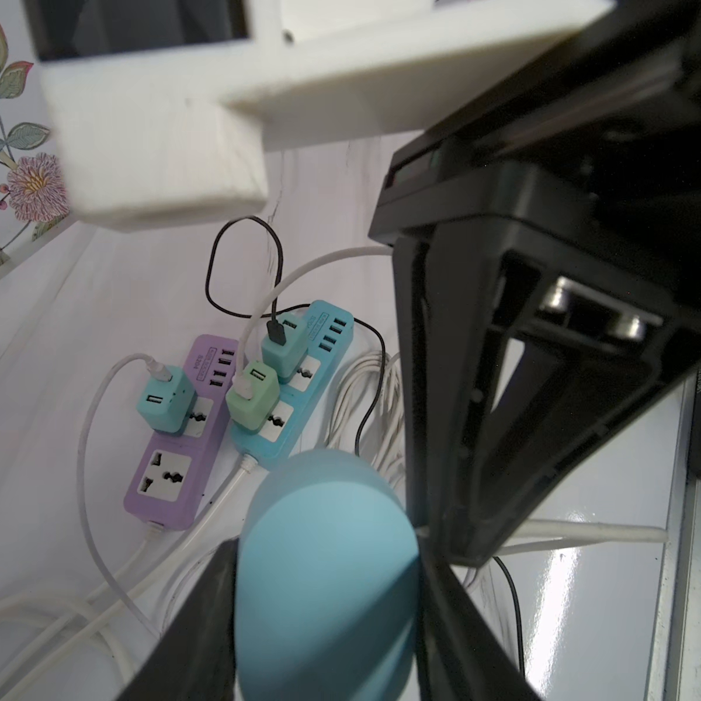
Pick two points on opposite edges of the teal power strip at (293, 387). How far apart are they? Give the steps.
Actual size ~ 15.8 cm
Edge pixels: (250, 455), (344, 310)
Apparent size = sqrt((344 - 250)**2 + (455 - 310)**2) = 173 px
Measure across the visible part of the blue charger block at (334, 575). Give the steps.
Actual size ~ 3.6 cm
Edge pixels: (236, 575), (418, 575)
Apparent size = 418 - 236 = 182 px
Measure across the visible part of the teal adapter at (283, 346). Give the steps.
Actual size ~ 4.7 cm
Edge pixels: (271, 367), (301, 318)
Apparent size = sqrt((301 - 271)**2 + (367 - 318)**2) = 57 px
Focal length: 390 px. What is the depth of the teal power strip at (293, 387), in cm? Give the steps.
Distance = focal length * actual size / apparent size = 390 * 15.8 / 173 = 35.6 cm
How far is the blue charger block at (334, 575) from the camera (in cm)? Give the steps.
Distance = focal length * actual size / apparent size = 390 * 3.6 / 182 = 7.7 cm
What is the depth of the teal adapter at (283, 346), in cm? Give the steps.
Distance = focal length * actual size / apparent size = 390 * 4.7 / 57 = 32.2 cm
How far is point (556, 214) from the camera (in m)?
0.069
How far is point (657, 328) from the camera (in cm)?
7.7
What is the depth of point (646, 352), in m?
0.079
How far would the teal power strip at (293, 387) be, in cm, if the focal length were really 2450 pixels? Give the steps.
Distance = focal length * actual size / apparent size = 2450 * 15.8 / 173 = 223.8 cm
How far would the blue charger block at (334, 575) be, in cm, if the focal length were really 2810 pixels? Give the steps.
Distance = focal length * actual size / apparent size = 2810 * 3.6 / 182 = 55.6 cm
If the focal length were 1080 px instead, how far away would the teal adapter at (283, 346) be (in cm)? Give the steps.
Distance = focal length * actual size / apparent size = 1080 * 4.7 / 57 = 89.1 cm
